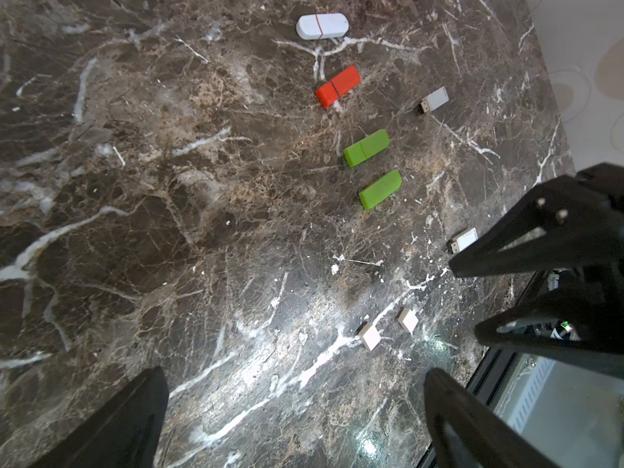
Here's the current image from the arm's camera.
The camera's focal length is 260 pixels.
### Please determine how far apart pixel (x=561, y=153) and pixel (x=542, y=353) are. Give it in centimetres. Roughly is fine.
about 54 centimetres

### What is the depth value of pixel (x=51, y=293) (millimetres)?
about 139 millimetres

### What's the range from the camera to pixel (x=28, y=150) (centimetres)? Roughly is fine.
about 14 centimetres

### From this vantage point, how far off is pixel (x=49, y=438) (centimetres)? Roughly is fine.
about 13 centimetres

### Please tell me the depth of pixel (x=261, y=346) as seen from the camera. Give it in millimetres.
about 202 millimetres

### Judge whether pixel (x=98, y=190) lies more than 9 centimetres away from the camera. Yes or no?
yes

